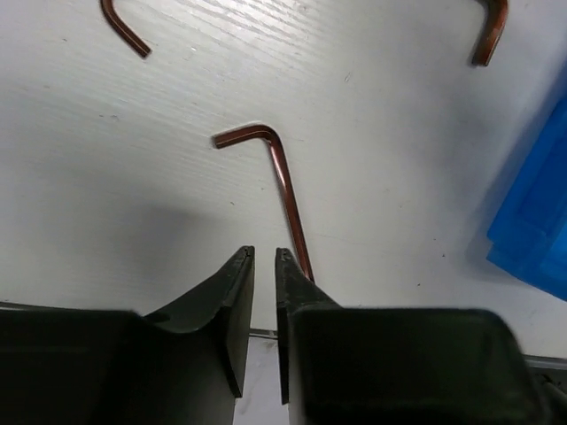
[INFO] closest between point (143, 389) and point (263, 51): point (143, 389)
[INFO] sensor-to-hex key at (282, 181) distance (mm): 234
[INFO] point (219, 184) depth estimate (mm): 227
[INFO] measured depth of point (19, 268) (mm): 212
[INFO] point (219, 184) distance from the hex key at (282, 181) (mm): 42
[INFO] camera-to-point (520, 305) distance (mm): 381
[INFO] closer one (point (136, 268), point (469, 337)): point (469, 337)
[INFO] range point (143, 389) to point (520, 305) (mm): 450
